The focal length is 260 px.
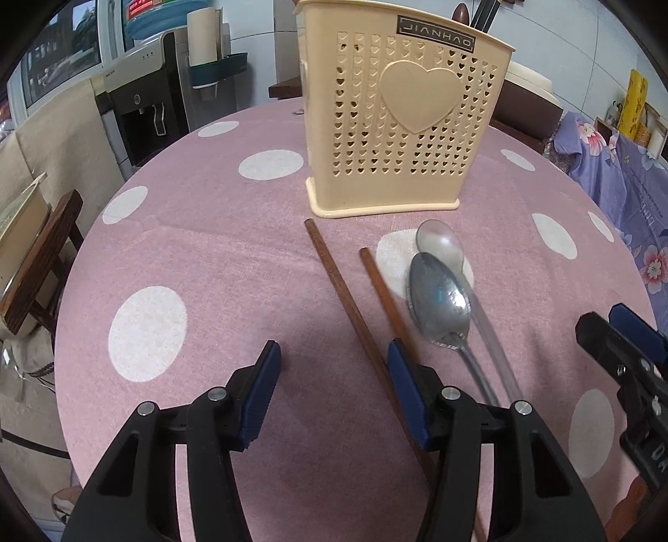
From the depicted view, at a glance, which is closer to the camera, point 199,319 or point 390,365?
point 390,365

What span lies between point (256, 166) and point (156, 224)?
120 millimetres

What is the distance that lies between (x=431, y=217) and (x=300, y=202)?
0.11 metres

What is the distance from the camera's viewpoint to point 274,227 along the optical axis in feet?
0.60

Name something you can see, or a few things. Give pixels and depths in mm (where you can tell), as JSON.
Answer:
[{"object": "metal spoon", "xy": [439, 304], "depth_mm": 129}, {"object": "wooden chair", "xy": [42, 267]}, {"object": "cream utensil holder", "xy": [400, 112], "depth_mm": 127}, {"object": "pink dotted tablecloth", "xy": [208, 259], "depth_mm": 165}, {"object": "water dispenser", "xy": [141, 104]}, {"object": "clear plastic spoon", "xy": [440, 239]}]

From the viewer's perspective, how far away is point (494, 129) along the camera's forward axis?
0.41 meters

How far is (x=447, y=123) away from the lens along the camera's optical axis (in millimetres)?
137

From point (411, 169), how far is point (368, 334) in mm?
122

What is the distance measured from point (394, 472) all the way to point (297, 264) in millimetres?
132

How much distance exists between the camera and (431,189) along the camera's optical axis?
0.19 m

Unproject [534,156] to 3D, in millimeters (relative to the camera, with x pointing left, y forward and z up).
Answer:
(-389, 342, 240)

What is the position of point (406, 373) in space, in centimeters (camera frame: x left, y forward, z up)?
(-2.8, 9.2, -3.7)

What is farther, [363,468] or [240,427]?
[363,468]

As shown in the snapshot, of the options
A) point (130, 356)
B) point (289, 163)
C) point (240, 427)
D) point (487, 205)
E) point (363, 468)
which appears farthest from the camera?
point (289, 163)

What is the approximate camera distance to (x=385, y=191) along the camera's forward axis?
0.594 ft

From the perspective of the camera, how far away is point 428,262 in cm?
13.9

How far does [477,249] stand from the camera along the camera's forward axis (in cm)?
17.6

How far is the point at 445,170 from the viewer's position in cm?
17.2
